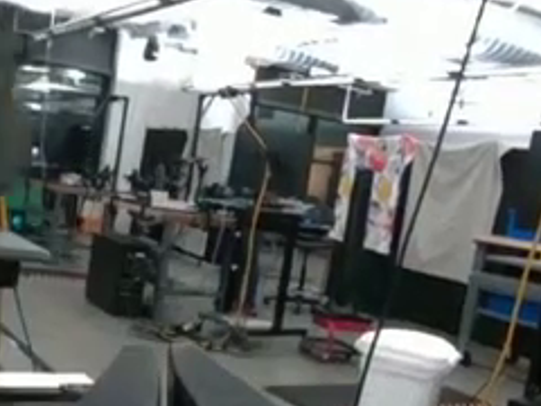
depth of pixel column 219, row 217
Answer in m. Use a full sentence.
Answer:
By my estimate, pixel column 219, row 217 is 4.75 m from the camera.
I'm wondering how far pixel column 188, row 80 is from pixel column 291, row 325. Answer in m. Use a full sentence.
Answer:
The vector from pixel column 291, row 325 to pixel column 188, row 80 has a length of 1.95 m.
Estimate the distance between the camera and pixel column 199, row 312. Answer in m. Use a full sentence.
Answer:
Looking through the camera, pixel column 199, row 312 is about 4.86 m away.
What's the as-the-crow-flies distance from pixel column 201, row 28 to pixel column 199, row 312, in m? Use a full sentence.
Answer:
The estimated distance from pixel column 199, row 312 to pixel column 201, row 28 is 2.08 m.
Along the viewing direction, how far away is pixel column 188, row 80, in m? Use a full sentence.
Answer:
The distance between the camera and pixel column 188, row 80 comes out to 5.47 m.
